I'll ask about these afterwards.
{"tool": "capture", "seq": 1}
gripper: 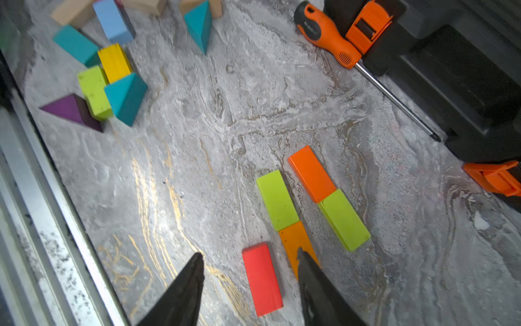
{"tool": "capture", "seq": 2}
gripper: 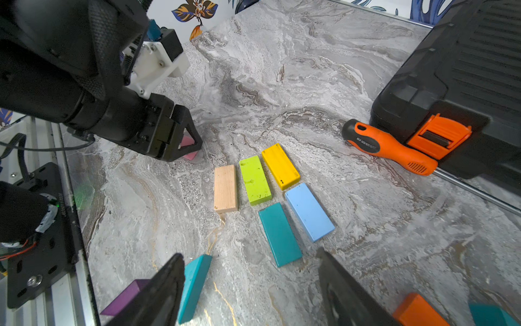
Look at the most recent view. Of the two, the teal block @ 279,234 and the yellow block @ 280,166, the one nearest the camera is the teal block.
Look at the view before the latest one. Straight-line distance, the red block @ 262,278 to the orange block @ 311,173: 12.1 cm.
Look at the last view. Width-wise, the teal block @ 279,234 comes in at 2.9 cm.
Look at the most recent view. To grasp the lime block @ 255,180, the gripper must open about 3.0 cm.
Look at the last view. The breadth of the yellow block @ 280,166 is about 3.1 cm.
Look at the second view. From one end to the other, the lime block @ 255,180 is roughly 6.2 cm.
